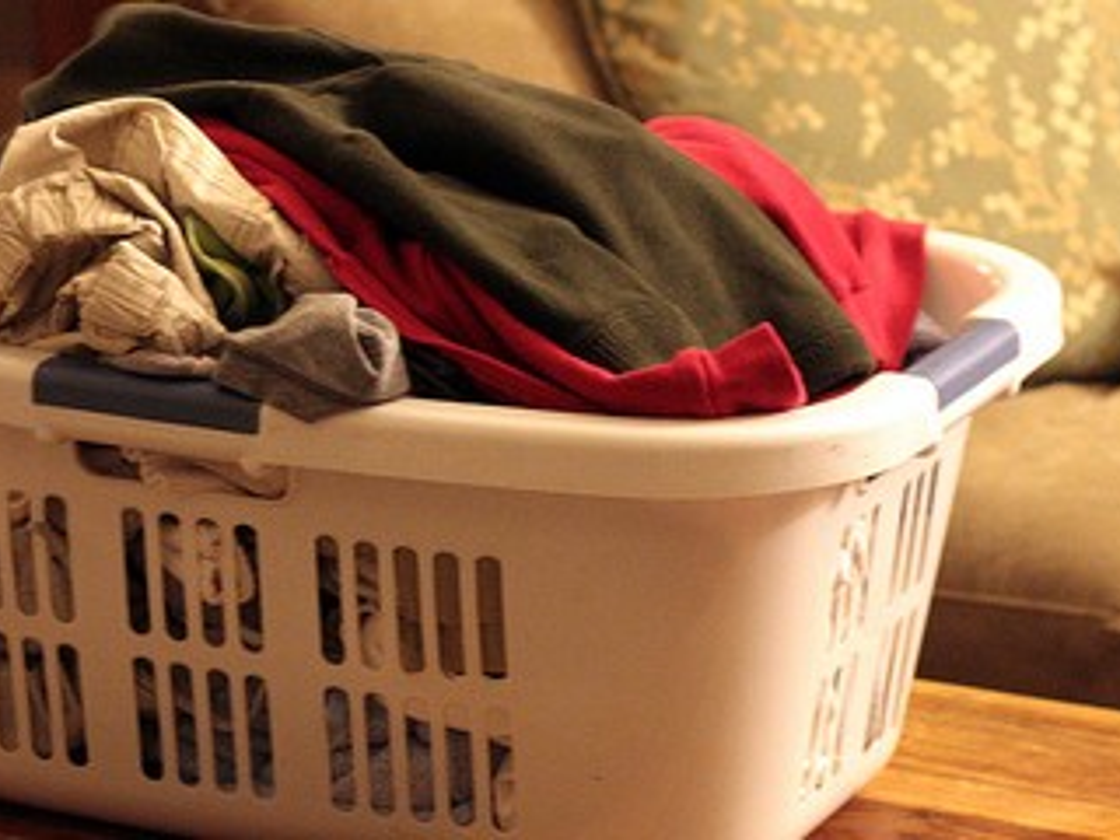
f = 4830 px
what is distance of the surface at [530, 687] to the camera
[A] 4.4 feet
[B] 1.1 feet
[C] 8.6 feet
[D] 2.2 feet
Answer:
C
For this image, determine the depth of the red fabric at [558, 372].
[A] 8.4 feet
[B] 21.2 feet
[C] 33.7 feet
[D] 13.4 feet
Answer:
A
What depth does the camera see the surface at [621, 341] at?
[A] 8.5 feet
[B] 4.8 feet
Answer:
A
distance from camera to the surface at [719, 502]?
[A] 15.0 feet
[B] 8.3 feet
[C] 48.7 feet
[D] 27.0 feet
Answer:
B
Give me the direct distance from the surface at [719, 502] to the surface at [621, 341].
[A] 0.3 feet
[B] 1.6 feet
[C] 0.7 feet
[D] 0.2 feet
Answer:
A
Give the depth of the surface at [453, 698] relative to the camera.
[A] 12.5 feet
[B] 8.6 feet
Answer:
B
